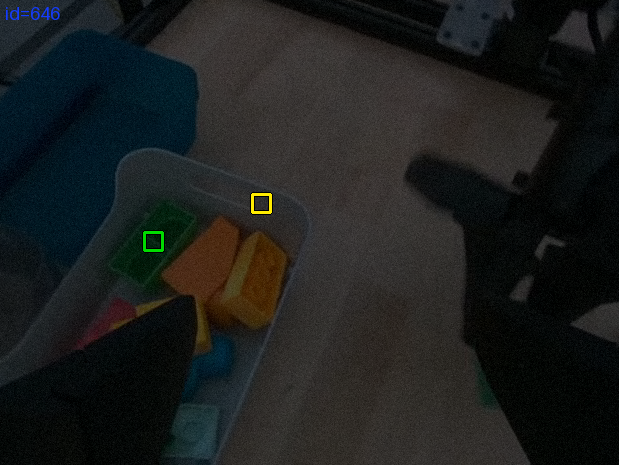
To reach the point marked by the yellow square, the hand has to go left.
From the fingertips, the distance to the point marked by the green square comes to 8.7 inches.
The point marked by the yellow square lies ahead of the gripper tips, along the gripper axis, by 7.2 inches.
